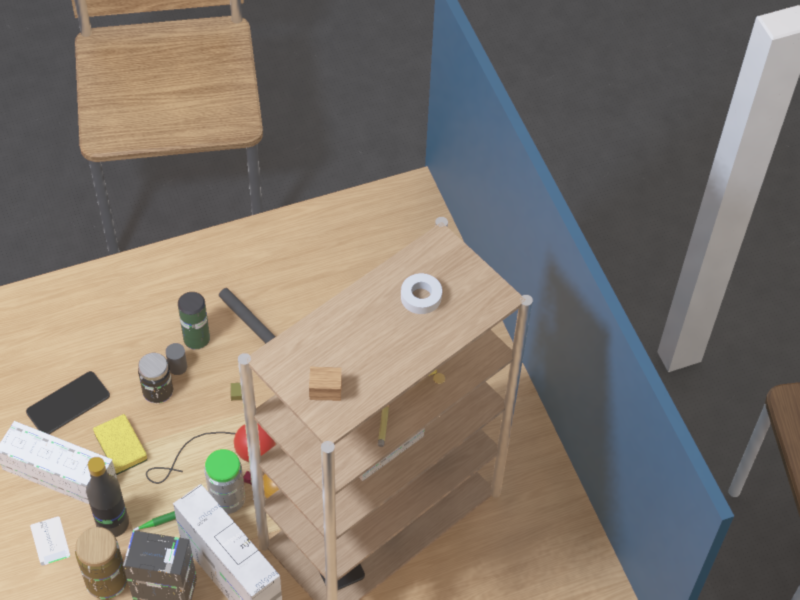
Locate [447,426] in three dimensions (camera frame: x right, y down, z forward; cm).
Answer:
(8.0, 21.3, 272.6)

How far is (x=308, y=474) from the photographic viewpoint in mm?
2490

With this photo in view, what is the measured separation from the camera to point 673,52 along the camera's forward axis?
4710mm

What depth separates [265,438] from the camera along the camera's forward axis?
3003 mm

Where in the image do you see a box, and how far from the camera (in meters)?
[225, 549], 2.773 meters

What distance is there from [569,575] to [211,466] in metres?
0.677

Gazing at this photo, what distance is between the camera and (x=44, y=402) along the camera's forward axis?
3.101 m

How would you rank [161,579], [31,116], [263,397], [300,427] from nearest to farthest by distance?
1. [300,427]
2. [161,579]
3. [263,397]
4. [31,116]

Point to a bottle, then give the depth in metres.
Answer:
(106, 498), 2.836 metres

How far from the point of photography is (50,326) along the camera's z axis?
320.7cm

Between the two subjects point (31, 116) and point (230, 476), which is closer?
point (230, 476)

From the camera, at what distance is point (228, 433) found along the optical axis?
3.078 meters

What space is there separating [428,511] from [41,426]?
75.3 centimetres

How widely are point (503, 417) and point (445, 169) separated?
72.5cm

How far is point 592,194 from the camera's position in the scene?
173.75 inches

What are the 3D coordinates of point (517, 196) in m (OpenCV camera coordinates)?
(0.211, -0.186, 2.913)

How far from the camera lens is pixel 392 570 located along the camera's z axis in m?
2.924

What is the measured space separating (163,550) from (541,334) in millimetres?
800

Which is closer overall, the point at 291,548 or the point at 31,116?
the point at 291,548
